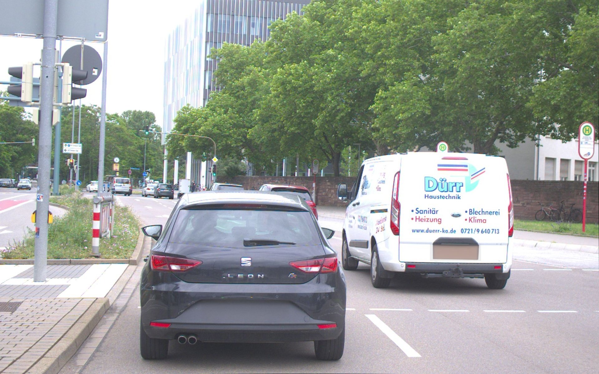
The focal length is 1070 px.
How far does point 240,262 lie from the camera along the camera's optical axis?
316 inches

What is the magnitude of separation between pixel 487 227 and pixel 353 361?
6516 millimetres

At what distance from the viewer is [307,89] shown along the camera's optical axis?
69069 mm

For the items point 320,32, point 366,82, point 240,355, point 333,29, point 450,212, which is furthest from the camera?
point 333,29

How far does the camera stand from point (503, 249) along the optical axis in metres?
14.4

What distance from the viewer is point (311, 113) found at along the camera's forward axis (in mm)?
69249

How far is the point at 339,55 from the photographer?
6641cm

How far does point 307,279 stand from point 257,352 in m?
0.66

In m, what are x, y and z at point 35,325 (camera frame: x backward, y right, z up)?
(-10.79, -2.65, -1.43)

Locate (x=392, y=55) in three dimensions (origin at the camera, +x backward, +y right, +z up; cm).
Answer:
(-6229, 556, 739)

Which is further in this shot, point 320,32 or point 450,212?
point 320,32

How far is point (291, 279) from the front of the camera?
797 cm

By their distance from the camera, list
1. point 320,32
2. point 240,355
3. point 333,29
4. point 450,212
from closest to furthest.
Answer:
point 240,355 → point 450,212 → point 320,32 → point 333,29

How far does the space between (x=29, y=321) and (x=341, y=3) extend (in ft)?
227

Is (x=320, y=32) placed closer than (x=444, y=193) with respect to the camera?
No

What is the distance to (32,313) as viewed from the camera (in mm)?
11618

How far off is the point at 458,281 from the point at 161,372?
684 centimetres

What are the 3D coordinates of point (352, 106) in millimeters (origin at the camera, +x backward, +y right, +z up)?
(-65773, 3348, 4682)

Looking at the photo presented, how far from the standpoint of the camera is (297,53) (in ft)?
233

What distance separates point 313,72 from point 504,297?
5494 centimetres

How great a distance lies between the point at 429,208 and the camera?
14.3 meters

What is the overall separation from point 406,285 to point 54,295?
4787 millimetres

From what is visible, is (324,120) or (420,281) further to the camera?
(324,120)
